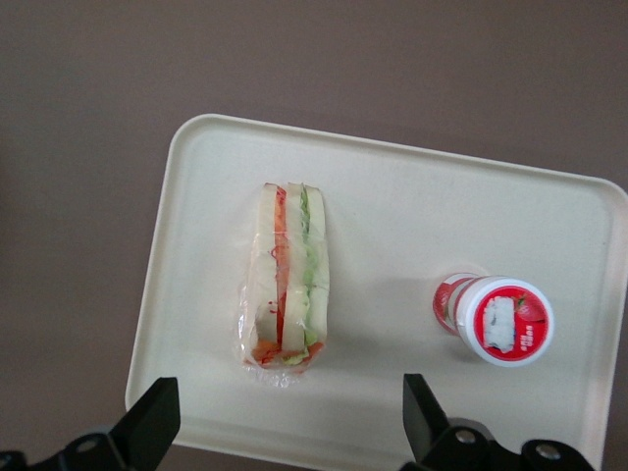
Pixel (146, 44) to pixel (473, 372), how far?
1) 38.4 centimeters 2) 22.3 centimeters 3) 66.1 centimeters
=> 1)
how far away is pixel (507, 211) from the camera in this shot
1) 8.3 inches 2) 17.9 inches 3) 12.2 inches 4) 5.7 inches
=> 3)
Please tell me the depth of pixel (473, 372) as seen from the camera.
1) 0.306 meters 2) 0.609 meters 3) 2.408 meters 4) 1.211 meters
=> 1)
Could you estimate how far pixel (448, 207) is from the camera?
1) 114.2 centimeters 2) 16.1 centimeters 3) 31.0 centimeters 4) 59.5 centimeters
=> 3)
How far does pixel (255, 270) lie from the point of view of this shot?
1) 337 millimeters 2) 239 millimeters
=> 2)
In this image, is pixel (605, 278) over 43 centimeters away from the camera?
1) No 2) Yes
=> 1)
